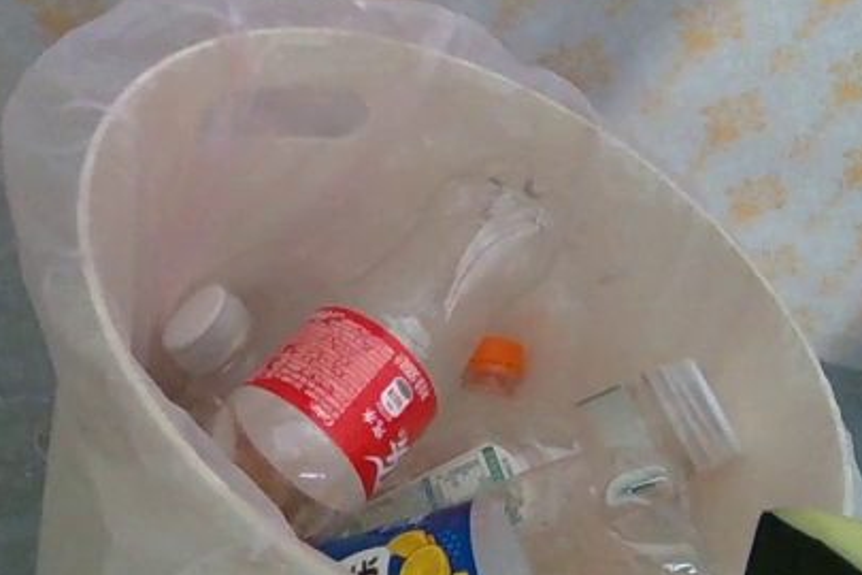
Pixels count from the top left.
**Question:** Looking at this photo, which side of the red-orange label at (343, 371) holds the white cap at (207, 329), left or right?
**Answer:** left

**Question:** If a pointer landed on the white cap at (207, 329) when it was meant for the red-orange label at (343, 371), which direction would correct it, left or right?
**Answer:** right

